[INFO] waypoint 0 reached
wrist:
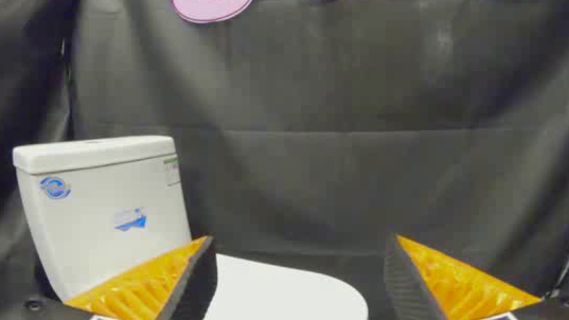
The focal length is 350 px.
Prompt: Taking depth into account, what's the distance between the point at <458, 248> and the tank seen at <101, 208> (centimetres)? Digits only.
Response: 83.6

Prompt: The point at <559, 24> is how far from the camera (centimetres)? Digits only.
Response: 66.1

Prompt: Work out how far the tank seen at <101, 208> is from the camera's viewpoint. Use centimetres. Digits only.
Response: 58.4

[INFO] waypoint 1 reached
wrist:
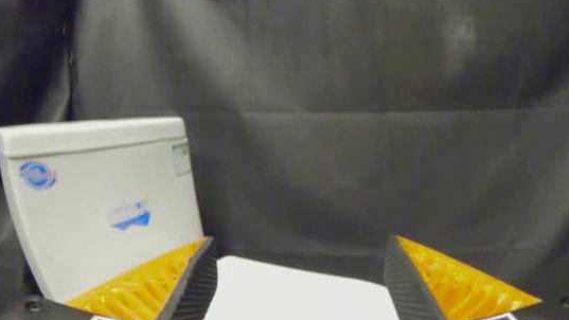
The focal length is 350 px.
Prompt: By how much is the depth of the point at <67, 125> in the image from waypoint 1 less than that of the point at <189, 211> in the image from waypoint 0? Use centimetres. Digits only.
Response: 50.1

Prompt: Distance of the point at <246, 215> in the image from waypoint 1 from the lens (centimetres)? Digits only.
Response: 81.1

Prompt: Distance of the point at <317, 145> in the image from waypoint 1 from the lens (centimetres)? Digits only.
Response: 74.5

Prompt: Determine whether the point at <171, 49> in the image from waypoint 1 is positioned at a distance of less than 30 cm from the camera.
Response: no

